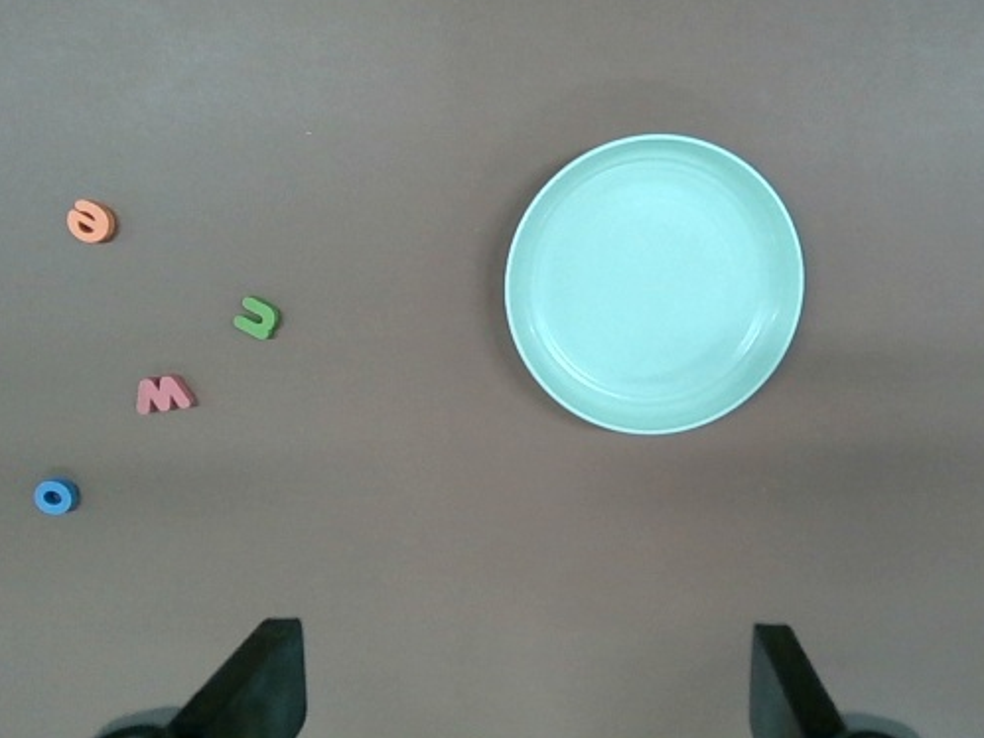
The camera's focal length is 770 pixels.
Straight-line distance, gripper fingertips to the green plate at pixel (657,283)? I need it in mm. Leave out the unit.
381
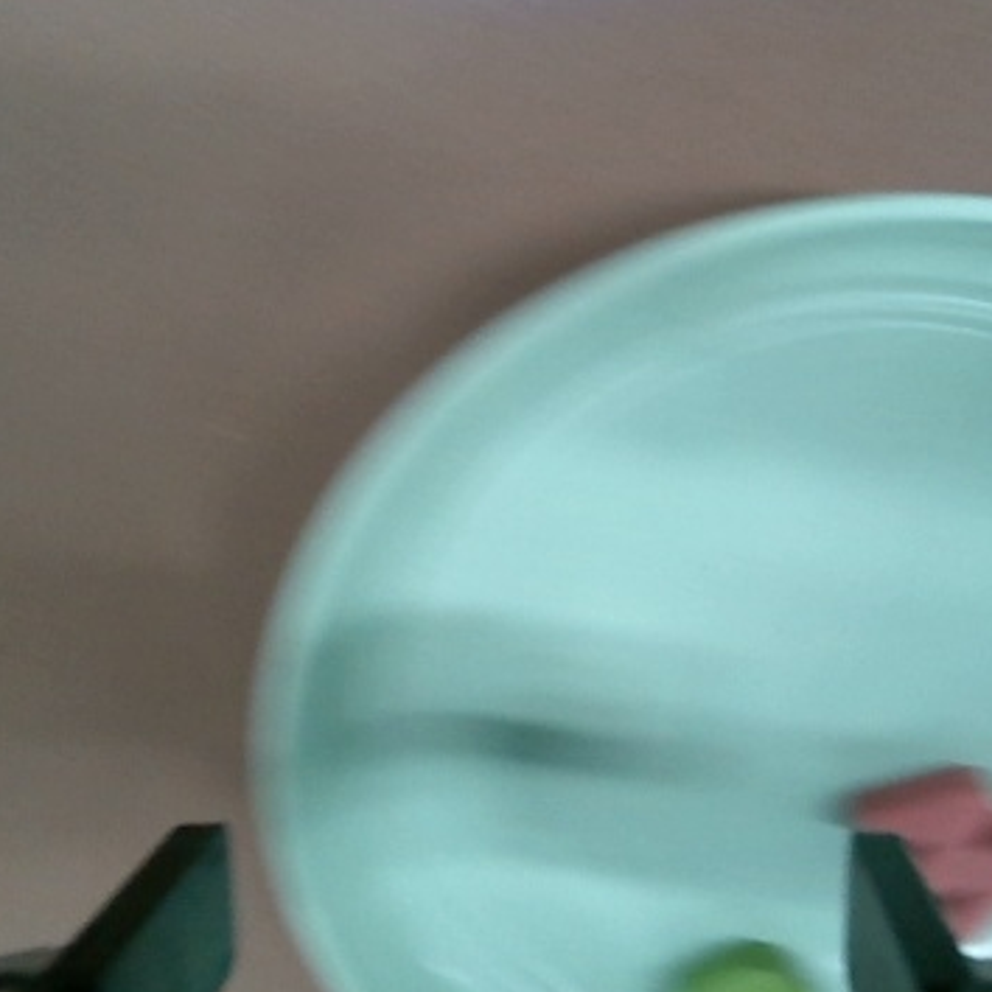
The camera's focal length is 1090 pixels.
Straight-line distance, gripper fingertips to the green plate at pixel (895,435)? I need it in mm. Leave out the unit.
86
